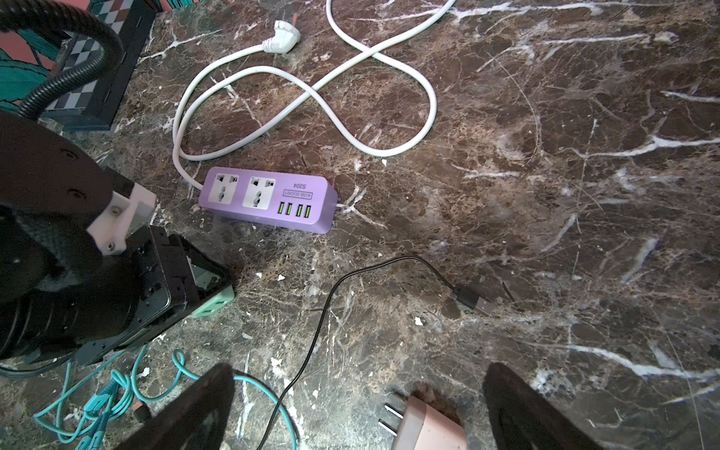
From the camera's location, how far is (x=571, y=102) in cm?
24.3

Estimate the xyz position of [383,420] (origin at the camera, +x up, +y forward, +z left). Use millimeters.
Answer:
(-151, 217, -24)

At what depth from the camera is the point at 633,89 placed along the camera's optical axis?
23.2cm

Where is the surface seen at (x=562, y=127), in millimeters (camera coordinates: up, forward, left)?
(92, 240, -196)

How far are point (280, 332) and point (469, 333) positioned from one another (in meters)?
0.182

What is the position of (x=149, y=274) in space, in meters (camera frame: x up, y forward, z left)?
(-0.030, 0.189, 0.155)

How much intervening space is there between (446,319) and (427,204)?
0.340ft

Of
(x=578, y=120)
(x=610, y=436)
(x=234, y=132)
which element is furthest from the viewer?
(x=234, y=132)

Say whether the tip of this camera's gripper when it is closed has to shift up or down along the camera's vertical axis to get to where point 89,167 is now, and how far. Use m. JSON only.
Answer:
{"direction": "up", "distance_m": 0.082}

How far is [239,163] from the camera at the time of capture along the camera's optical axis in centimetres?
33.4

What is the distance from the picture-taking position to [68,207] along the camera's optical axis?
0.113 meters

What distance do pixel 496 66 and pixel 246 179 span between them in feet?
0.980

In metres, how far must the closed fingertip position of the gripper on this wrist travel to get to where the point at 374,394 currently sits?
0.155

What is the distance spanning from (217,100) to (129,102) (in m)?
0.197

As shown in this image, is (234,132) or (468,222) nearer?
(468,222)

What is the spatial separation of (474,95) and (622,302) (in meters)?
0.218

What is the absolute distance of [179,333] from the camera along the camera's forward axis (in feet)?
0.962

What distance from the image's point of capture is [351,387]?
231mm

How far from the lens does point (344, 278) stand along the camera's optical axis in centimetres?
25.6

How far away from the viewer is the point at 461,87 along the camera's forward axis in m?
0.278

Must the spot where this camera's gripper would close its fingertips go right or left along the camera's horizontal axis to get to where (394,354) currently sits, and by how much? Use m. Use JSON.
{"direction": "right", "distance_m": 0.034}

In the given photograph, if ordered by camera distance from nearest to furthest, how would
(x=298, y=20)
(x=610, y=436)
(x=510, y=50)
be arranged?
1. (x=610, y=436)
2. (x=510, y=50)
3. (x=298, y=20)

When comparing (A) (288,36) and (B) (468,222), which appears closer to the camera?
(B) (468,222)

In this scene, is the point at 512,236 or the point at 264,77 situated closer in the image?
the point at 512,236

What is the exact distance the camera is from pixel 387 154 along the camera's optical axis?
0.904 ft

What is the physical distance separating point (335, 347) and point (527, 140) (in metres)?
0.265

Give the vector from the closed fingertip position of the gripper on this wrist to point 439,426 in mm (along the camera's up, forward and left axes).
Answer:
(-83, 89, -60)
